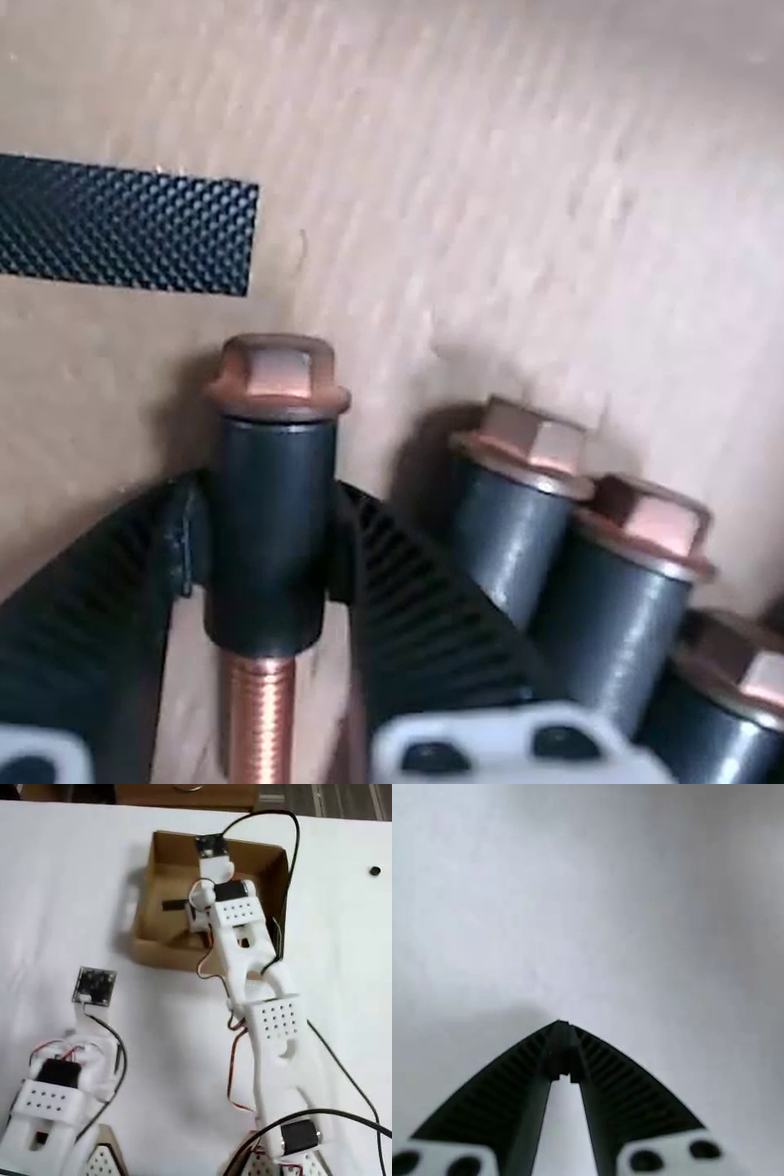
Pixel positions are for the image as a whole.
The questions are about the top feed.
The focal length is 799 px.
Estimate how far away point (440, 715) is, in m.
0.082
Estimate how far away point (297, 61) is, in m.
0.124
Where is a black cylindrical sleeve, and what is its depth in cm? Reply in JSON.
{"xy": [268, 554], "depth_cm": 11.6}
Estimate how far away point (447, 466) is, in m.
0.132
